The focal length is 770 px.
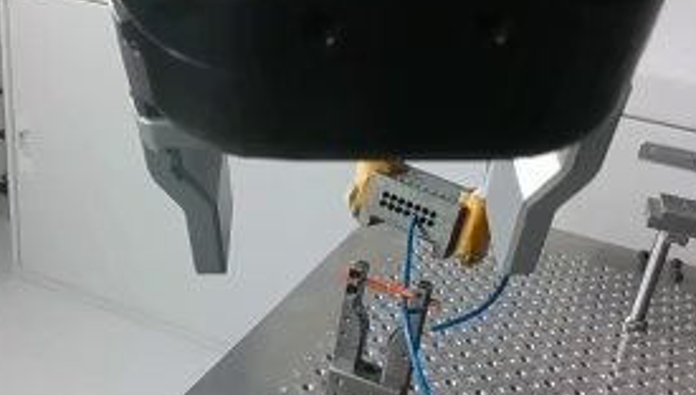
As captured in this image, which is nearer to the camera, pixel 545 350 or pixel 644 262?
pixel 545 350

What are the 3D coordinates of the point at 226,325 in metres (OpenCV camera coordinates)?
(-0.262, 0.276, 1.641)

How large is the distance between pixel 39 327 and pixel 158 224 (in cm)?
35.4

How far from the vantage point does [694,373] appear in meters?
0.586

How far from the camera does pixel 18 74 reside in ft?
5.171

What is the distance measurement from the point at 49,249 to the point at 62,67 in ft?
1.462

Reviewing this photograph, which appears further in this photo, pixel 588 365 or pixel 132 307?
pixel 132 307

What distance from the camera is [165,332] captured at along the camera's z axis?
5.538ft

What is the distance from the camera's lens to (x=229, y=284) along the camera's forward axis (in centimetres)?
159.7

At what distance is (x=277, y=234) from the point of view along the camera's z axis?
4.943 feet

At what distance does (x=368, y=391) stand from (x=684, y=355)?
1.294 ft

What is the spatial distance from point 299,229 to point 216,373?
38.95 inches

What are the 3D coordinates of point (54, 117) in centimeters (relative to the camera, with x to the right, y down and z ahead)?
(-61.5, -16.7, 158.5)

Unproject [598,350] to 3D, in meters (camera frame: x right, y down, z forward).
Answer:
(0.189, 0.116, 0.594)

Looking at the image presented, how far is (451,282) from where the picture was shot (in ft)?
2.174

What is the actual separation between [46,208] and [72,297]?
0.221 meters

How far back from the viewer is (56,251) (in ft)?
5.665

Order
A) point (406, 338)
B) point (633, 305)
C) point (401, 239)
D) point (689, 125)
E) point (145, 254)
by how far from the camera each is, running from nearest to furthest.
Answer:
point (406, 338), point (633, 305), point (401, 239), point (689, 125), point (145, 254)

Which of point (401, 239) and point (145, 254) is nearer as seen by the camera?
point (401, 239)

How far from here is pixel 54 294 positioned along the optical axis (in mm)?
1757

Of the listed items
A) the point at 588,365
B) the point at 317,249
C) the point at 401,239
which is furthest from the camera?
the point at 317,249

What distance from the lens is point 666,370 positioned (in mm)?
583

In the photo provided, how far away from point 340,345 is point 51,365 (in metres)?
1.383
